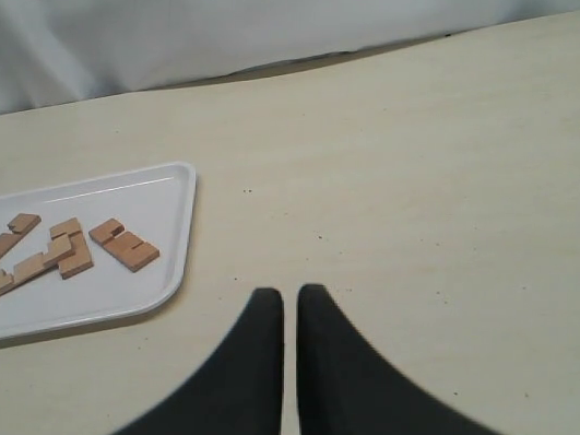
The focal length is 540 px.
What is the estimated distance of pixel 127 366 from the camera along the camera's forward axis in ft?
1.130

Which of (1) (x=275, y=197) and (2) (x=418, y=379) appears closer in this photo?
(2) (x=418, y=379)

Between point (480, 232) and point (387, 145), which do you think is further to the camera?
point (387, 145)

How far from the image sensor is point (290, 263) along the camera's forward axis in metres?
0.393

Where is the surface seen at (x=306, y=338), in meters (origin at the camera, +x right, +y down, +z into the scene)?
(0.003, 0.021, 0.094)

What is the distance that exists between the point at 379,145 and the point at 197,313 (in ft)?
0.775

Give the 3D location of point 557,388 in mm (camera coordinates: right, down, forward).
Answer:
(136, 87, 285)

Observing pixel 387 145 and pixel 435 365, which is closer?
pixel 435 365

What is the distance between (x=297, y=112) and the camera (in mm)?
586

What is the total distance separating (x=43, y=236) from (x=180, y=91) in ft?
0.965

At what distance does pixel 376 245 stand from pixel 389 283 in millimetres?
39

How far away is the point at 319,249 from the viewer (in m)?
0.400

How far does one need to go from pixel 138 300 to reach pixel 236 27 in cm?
39.7

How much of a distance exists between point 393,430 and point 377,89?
56.2 cm

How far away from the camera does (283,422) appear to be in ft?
0.994

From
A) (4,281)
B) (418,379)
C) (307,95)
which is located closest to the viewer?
(418,379)

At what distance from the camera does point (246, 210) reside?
0.457 metres

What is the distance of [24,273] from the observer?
1.413 ft

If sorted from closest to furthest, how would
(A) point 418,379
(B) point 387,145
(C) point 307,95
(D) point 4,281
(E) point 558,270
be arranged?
1. (A) point 418,379
2. (E) point 558,270
3. (D) point 4,281
4. (B) point 387,145
5. (C) point 307,95

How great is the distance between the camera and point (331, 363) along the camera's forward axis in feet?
0.274

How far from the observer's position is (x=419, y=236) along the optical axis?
39.3 centimetres

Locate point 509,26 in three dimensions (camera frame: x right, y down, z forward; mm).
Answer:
(265, -231, 662)

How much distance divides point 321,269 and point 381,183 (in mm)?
110
